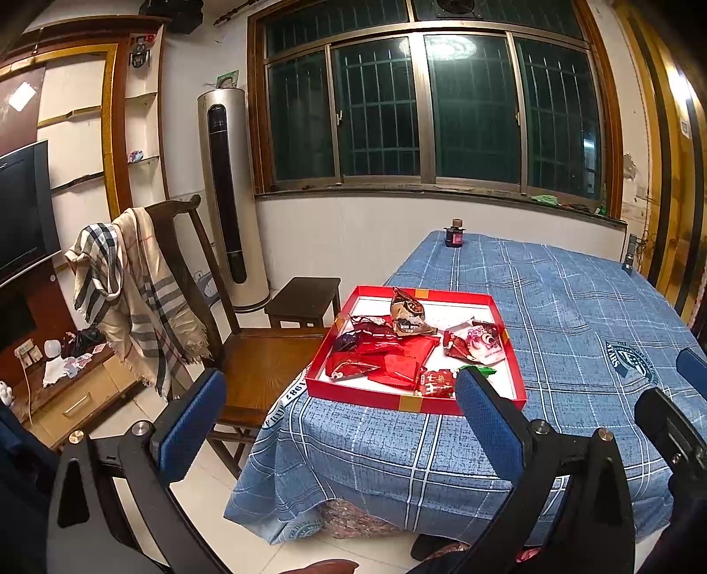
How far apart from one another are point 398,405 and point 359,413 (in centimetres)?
4.6

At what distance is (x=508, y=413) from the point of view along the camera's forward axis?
0.072 meters

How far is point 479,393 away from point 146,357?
62.0 cm

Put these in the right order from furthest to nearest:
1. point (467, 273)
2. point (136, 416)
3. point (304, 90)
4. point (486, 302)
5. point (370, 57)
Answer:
point (304, 90)
point (370, 57)
point (136, 416)
point (467, 273)
point (486, 302)

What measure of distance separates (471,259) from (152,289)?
816 mm

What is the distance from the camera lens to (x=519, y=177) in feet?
4.307

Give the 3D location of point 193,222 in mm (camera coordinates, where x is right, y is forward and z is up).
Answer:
(-467, 762, 215)

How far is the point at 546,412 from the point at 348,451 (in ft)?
0.819

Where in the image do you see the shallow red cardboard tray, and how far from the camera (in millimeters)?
[508, 349], 322 millimeters

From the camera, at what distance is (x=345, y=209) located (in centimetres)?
181.8

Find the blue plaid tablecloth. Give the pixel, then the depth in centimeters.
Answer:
(575, 309), 41.3 centimeters

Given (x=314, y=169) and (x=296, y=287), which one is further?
(x=314, y=169)

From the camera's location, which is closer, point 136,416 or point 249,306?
point 136,416

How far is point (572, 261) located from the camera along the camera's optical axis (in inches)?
22.75

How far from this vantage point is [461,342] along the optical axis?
0.351 metres

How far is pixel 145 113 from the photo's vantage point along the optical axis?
125.4 centimetres

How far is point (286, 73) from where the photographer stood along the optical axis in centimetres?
164.9

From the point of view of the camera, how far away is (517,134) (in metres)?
1.207

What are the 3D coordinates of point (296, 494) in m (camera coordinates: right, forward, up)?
(-0.070, 0.343, -0.328)
